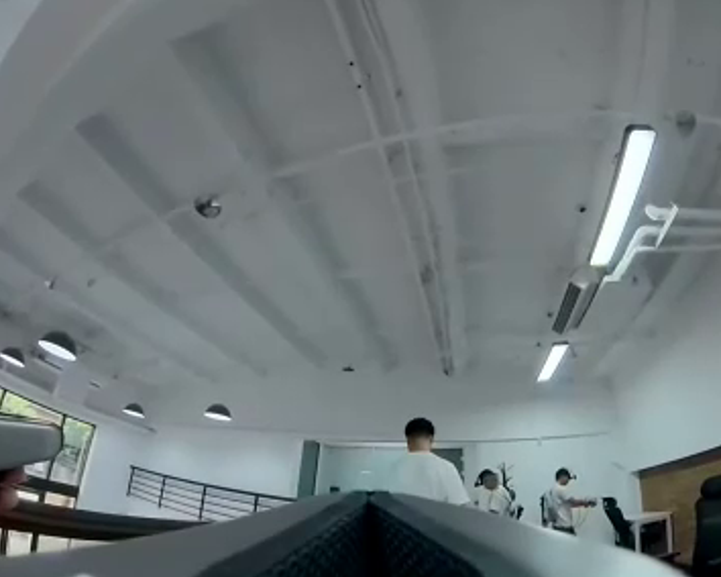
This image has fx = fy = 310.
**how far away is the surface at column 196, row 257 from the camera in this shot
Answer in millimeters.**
I'd say 3467 mm.

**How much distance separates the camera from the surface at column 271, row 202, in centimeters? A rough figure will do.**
That's 264 cm.

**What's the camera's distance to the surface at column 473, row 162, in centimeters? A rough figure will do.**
Somewhere near 219 cm.

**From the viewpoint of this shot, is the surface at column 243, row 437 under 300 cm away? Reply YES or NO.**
NO

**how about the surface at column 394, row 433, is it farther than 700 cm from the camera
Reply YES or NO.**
NO

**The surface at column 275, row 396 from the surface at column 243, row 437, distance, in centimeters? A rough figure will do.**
Around 109 cm.

